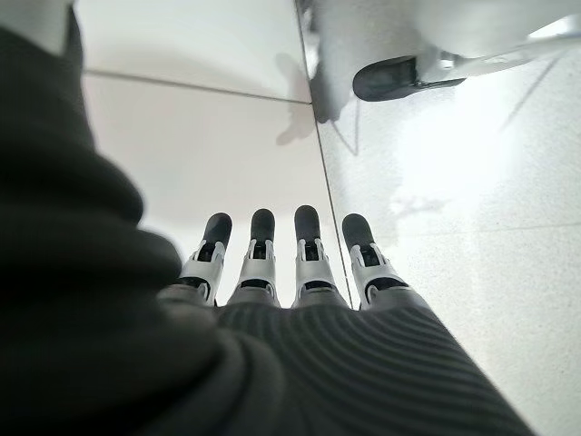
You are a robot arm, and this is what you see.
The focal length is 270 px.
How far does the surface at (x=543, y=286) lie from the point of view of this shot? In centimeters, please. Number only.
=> 46.5
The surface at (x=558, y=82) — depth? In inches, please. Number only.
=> 15.2
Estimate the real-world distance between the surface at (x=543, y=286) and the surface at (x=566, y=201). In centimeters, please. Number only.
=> 15.4
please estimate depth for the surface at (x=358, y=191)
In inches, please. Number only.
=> 21.5
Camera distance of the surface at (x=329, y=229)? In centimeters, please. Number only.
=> 49.4
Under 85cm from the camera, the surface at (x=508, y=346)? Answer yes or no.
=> yes
